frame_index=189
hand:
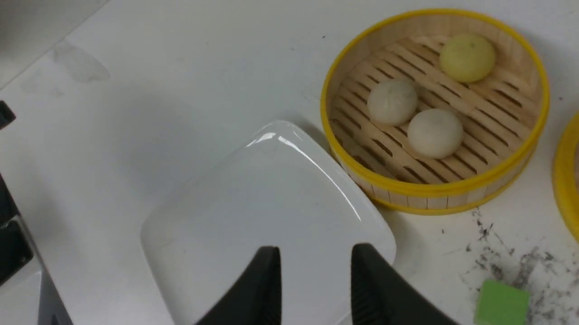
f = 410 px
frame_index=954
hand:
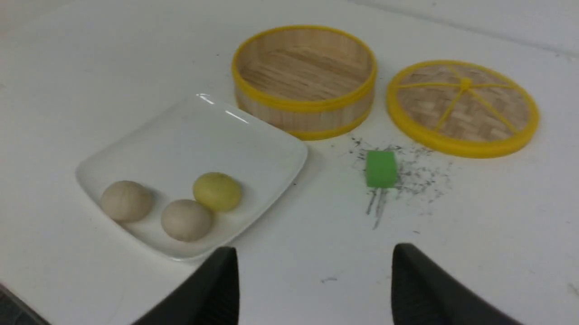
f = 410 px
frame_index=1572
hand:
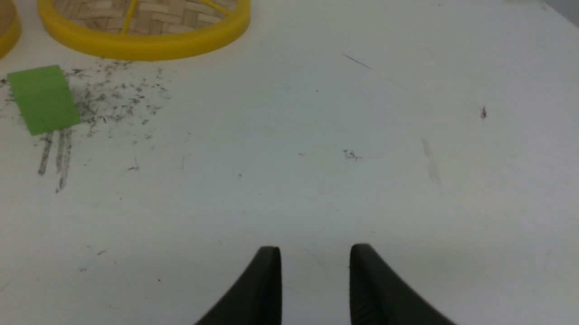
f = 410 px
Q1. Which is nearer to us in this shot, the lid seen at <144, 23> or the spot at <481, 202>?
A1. The spot at <481, 202>

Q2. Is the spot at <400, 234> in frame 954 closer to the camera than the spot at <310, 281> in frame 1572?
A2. No

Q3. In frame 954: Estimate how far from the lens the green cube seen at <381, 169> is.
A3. 500 mm

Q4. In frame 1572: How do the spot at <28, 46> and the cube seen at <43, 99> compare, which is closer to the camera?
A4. The cube seen at <43, 99>

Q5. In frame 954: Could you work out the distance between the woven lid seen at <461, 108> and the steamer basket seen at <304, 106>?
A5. 227 mm

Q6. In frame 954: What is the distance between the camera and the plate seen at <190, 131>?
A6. 599 mm

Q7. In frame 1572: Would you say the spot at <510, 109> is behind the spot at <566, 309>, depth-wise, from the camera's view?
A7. Yes

